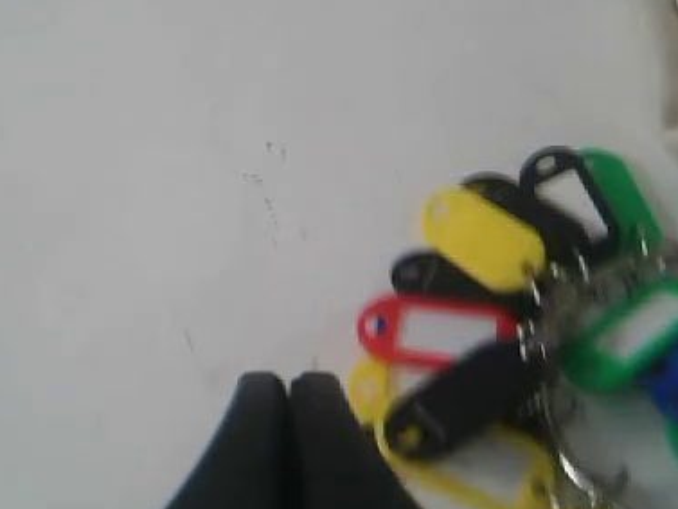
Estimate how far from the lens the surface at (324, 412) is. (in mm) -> 104 millimetres.
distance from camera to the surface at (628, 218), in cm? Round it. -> 28 centimetres.
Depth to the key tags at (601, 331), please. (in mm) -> 259 millimetres.
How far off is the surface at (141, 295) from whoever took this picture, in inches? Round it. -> 11 inches.
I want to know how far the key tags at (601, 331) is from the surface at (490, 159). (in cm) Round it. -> 8 centimetres.
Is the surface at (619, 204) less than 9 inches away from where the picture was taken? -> No.
